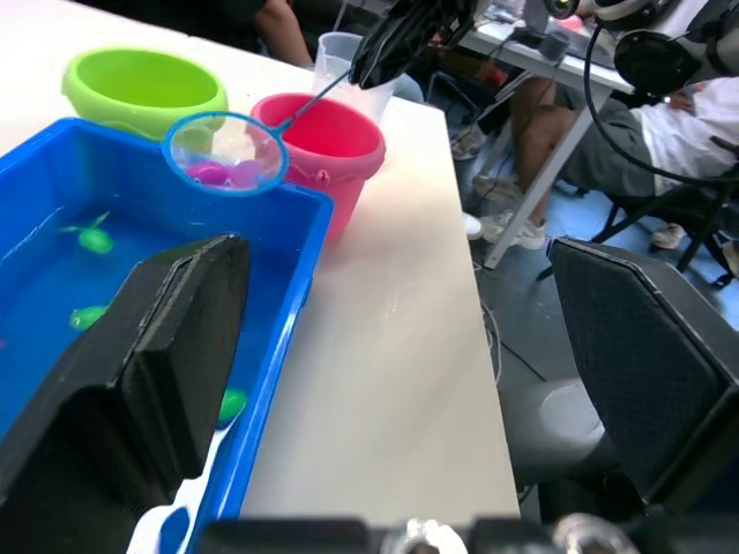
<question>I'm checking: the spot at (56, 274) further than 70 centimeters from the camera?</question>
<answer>no</answer>
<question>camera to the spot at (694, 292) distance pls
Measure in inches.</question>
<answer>2.7</answer>
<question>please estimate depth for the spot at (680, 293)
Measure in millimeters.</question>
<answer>67</answer>
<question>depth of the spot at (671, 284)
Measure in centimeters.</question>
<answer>6.9</answer>
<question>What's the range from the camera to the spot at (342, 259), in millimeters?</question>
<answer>395</answer>
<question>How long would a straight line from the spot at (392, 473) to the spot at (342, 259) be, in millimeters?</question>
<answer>188</answer>
